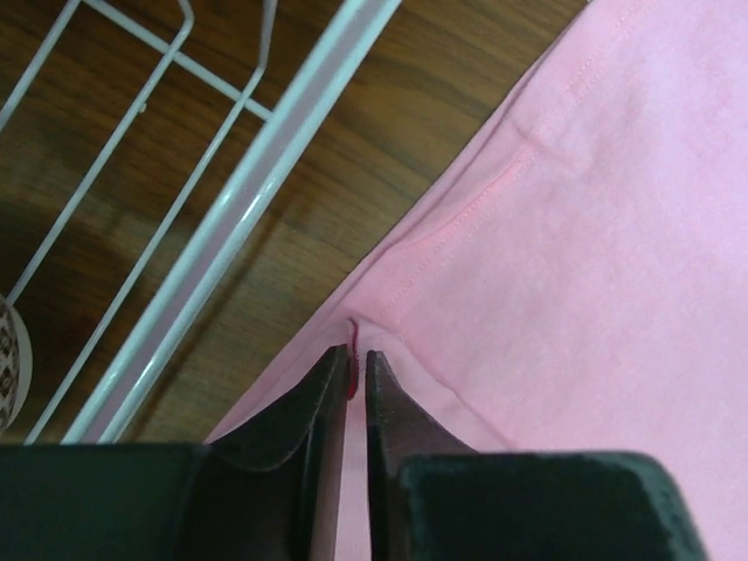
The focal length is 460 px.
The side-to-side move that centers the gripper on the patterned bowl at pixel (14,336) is 96 millimeters to the left.
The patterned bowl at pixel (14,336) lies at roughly 128 millimeters from the camera.
